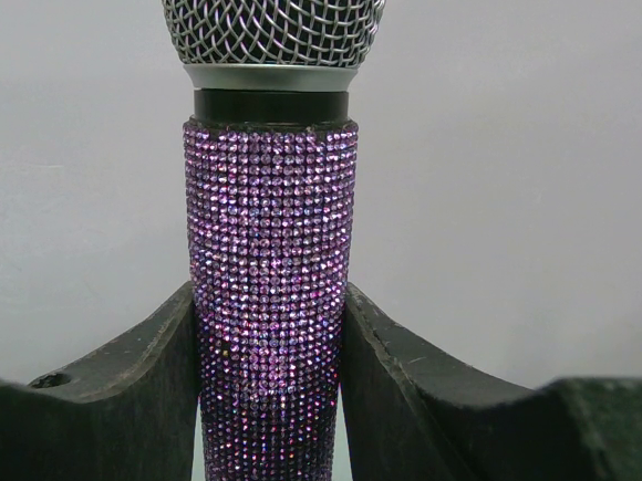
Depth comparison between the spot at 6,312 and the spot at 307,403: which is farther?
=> That's the spot at 6,312.
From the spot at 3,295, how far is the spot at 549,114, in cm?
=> Somewhere around 70.0 cm.
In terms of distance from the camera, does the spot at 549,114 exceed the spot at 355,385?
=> yep
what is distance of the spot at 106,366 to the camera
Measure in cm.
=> About 7.8 cm from the camera.
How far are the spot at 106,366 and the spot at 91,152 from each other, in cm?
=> I get 62.7 cm.
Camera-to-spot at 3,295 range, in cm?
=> It's about 57.8 cm away.
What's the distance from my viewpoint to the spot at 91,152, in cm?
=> 62.1 cm or so.
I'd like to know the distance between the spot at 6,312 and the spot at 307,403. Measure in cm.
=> Roughly 62.9 cm.
